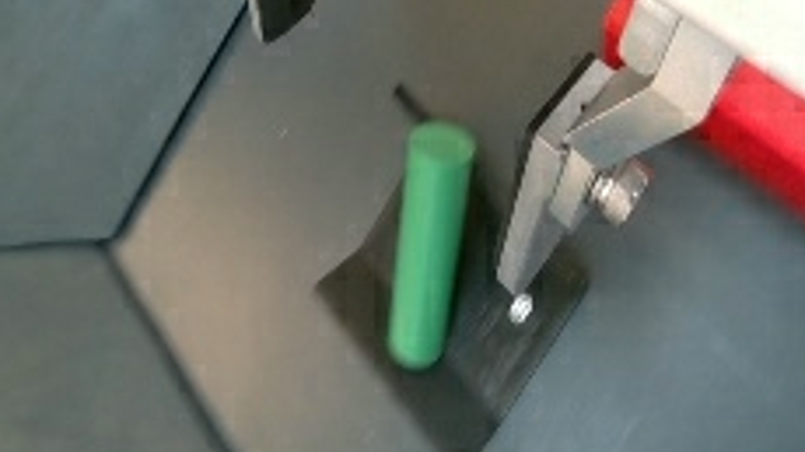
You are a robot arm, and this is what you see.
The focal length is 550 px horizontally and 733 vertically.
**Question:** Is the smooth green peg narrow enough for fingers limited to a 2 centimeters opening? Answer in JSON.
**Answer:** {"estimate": false}

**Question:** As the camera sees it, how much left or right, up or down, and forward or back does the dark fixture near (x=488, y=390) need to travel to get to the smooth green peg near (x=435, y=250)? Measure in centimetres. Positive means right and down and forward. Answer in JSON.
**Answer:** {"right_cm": -3.6, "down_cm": -6.3, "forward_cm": -4.1}

